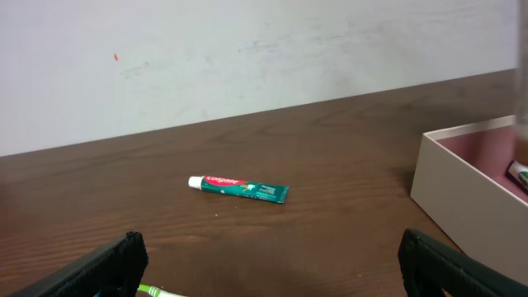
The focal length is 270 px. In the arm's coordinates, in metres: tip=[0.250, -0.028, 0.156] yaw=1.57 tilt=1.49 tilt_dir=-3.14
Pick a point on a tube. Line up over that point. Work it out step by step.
Tube: pixel (266, 192)
Spot straight below the gripper: below the image
Gap right in the image ≈ -0.015 m
Gap up in the image ≈ 0.218 m
Image right, in the arm's axes = (cos(yaw), sin(yaw)) = (cos(1.57), sin(1.57)) = (0.001, 1.000)
Image up, in the arm's axes = (-sin(yaw), cos(yaw)) = (-1.000, 0.001)
Move = gap right * image right + gap up * image up = -0.015 * (0.001, 1.000) + 0.218 * (-1.000, 0.001) = (-0.218, -0.015) m
Goal = tip + move = (0.250, -0.028) + (-0.218, -0.015) = (0.032, -0.043) m
Distance to move = sqrt((-0.218)^2 + (-0.015)^2) = 0.219 m
Lined up already (within 0.02 m)? 0.219 >= 0.02, so no
